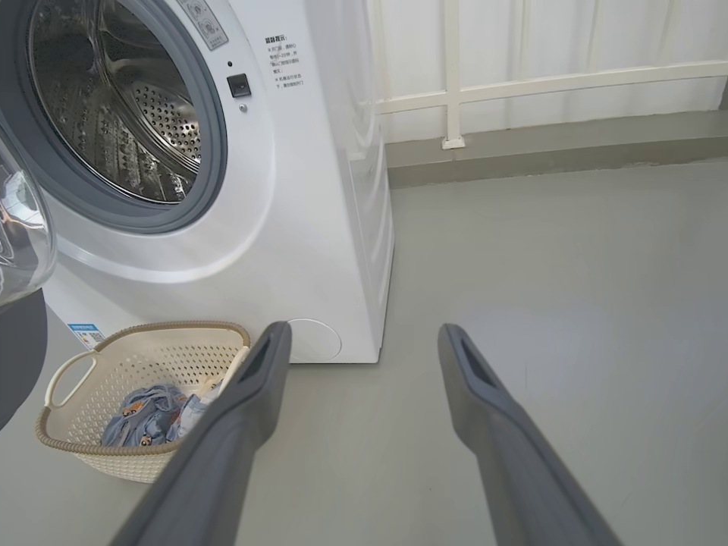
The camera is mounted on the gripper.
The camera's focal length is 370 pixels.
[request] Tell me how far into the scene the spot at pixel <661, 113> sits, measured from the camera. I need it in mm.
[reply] 1123
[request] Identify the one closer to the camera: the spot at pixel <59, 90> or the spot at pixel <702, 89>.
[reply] spot at pixel <59, 90>
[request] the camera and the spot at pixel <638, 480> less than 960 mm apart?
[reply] yes
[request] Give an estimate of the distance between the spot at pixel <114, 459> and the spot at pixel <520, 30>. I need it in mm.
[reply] 1255
